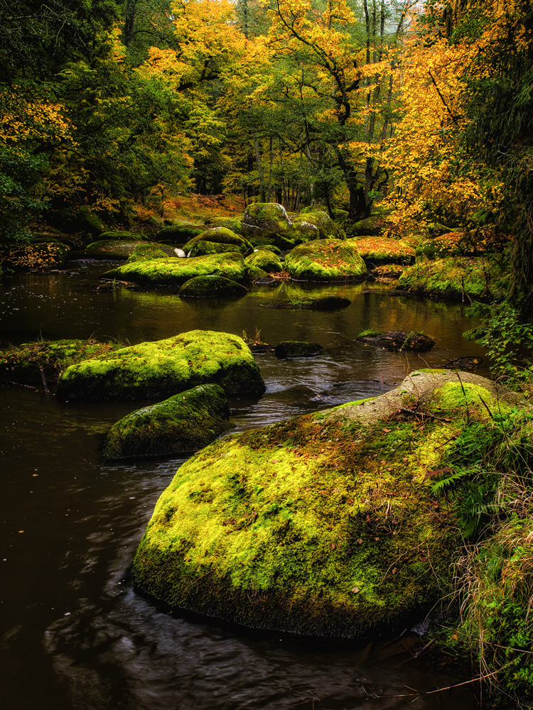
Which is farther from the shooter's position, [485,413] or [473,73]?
[473,73]

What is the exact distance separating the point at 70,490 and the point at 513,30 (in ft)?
24.8

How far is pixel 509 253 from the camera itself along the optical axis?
545 cm

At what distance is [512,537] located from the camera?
2.50m

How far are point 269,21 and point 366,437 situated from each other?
133 ft

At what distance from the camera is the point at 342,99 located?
88.4 ft

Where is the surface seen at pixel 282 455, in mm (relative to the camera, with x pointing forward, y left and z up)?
(3600, -126, -795)

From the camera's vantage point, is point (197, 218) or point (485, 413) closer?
point (485, 413)

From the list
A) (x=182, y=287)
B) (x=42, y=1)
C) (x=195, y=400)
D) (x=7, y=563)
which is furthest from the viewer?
(x=182, y=287)

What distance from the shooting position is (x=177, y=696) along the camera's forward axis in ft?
8.14

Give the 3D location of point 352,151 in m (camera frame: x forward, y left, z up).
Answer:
(26.31, -4.95, 11.76)

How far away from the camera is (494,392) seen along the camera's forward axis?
3871 mm

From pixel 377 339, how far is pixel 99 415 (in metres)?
6.87

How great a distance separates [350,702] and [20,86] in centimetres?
1209

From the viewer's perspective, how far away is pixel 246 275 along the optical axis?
19.4 metres

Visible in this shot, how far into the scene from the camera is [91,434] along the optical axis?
19.6ft

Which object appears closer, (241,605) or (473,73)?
(241,605)

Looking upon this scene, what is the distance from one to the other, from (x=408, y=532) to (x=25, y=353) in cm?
746

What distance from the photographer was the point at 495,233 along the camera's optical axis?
6.05m

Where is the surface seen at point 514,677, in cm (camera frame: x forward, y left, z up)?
(219, -119, -155)

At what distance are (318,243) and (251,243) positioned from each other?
5636 millimetres

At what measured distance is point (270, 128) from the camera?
3025 cm

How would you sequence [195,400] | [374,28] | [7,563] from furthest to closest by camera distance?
[374,28] → [195,400] → [7,563]
